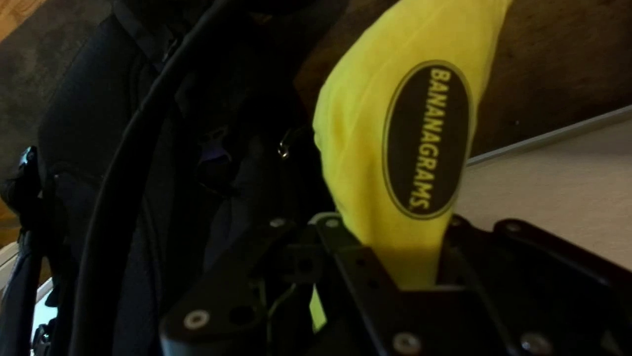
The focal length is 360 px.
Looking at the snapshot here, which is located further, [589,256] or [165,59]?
[165,59]

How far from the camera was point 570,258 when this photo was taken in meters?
0.11

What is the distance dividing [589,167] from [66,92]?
522 millimetres

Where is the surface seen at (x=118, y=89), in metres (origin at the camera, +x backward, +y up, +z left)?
(-0.348, 0.086, 0.192)

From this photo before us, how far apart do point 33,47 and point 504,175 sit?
1.817 feet

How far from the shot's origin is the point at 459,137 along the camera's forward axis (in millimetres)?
114

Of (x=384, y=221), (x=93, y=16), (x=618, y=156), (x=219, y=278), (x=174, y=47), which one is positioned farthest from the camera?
(x=93, y=16)

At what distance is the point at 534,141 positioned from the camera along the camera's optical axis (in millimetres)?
368

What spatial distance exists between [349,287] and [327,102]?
6.3cm

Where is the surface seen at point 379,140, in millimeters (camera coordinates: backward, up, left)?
(-114, 12, -19)

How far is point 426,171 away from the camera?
11.4 cm

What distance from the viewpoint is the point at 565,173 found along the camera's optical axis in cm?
34.9

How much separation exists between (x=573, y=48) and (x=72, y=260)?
0.52 m

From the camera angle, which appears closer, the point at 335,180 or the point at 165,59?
the point at 335,180

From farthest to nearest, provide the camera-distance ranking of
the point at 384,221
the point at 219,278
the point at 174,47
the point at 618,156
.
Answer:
the point at 618,156 > the point at 174,47 > the point at 384,221 > the point at 219,278

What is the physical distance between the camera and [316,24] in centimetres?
34.9

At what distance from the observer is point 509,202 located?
0.36 metres

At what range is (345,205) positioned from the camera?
120mm

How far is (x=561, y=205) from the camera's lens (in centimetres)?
34.0

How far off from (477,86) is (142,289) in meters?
0.29

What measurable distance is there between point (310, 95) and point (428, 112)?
0.29 m

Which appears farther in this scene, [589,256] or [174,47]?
[174,47]

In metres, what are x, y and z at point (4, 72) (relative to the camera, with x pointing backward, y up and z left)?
(-0.456, 0.134, 0.394)
